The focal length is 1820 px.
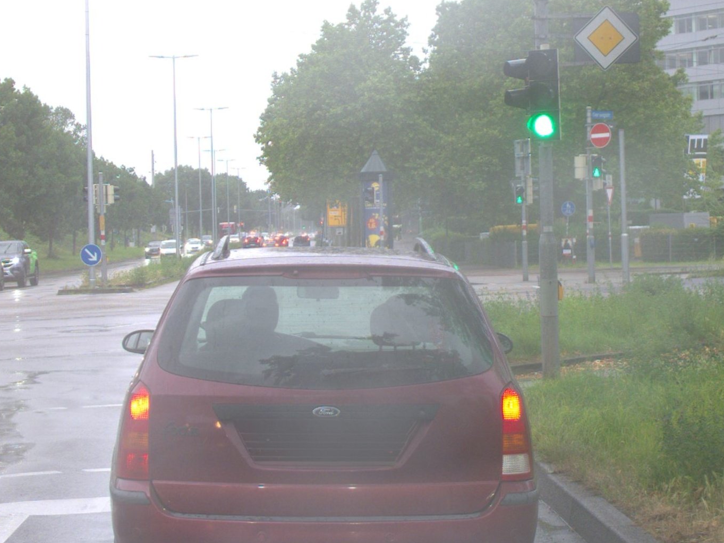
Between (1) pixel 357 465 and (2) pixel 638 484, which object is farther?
(2) pixel 638 484

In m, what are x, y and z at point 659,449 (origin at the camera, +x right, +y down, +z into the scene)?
(1.71, 1.01, 10.49)

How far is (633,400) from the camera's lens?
12928mm

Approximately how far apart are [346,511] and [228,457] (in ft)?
1.51

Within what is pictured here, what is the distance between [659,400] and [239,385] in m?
6.70

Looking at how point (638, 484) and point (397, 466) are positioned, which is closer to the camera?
point (397, 466)

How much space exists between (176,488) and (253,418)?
0.36m

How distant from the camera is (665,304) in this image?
2180 cm

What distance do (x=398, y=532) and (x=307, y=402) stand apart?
557mm

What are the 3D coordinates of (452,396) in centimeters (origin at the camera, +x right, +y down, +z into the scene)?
(32, 44, 647)

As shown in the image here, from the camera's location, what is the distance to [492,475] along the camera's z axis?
652 cm

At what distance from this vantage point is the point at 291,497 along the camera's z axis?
6.40 metres

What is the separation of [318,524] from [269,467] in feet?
0.87

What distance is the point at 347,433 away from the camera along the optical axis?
643 centimetres

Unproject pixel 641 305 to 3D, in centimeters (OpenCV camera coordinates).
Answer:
(376, 46, 2461)

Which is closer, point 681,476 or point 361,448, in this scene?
point 361,448

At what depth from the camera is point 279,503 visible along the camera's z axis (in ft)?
21.0

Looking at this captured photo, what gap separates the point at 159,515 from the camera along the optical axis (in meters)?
6.41

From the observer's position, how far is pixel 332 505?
21.1 ft

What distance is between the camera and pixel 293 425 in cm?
642

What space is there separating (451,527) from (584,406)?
21.4ft
